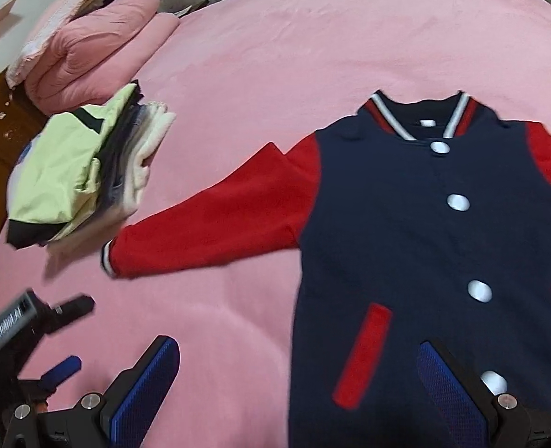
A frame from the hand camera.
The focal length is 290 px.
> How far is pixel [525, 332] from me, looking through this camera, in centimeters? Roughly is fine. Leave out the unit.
20
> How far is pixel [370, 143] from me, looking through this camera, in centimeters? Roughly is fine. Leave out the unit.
40
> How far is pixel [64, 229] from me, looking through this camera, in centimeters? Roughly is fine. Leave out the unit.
48
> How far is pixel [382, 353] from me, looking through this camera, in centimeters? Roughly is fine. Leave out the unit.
26
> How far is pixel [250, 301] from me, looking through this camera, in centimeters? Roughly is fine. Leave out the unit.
36
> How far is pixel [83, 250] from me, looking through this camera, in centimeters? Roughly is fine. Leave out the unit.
56
